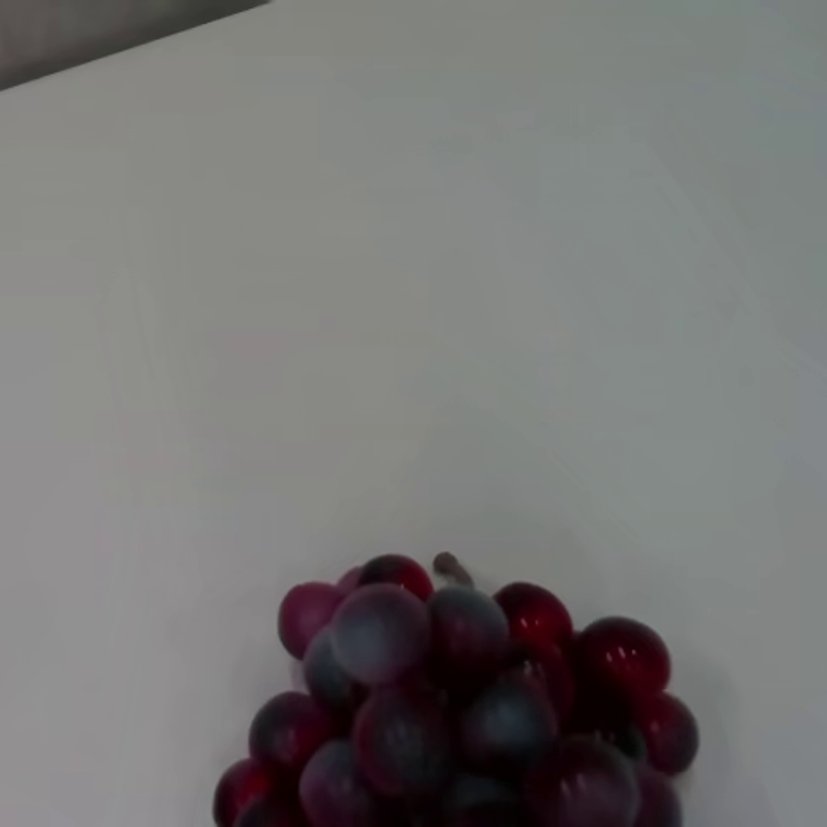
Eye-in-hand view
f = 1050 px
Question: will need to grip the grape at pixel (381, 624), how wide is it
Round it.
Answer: 2 centimeters

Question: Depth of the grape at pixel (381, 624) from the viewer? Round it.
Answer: 19 centimeters

